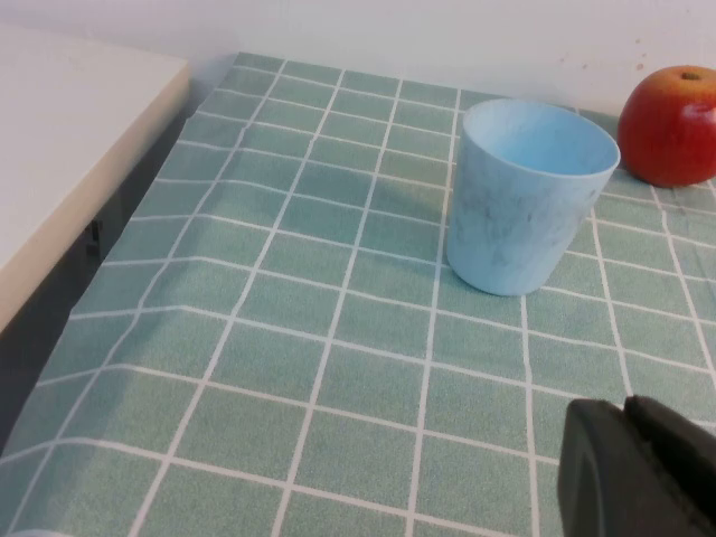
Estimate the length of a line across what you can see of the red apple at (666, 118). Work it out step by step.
True size ≈ 8.5 cm
Endpoints: (666, 68), (666, 186)
Size in pixels = 186 − 68 = 118 px
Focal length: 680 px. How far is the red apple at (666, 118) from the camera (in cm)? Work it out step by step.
Depth = focal length × true size / size in pixels = 680 × 8.5 / 118 = 49.0 cm
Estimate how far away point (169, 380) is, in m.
0.317
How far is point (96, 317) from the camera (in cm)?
34.4
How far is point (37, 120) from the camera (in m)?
0.480
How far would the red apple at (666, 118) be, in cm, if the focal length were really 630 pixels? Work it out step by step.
Depth = focal length × true size / size in pixels = 630 × 8.5 / 118 = 45.4 cm
